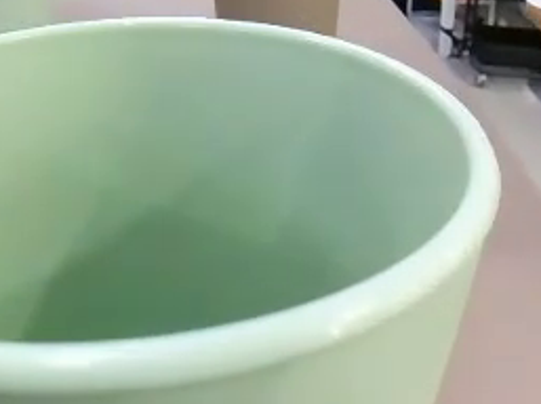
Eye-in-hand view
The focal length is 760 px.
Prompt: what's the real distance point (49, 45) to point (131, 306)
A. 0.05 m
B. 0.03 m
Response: A. 0.05 m

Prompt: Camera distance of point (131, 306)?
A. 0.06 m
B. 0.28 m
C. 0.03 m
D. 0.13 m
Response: D. 0.13 m

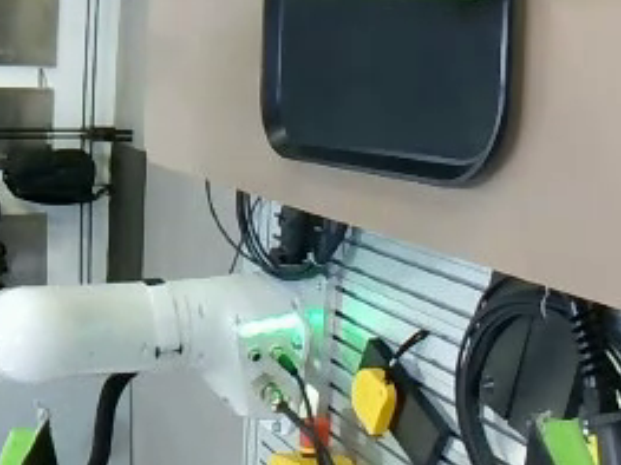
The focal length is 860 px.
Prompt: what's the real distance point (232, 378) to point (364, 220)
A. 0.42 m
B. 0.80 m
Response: A. 0.42 m

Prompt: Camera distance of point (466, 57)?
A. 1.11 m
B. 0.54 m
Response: B. 0.54 m

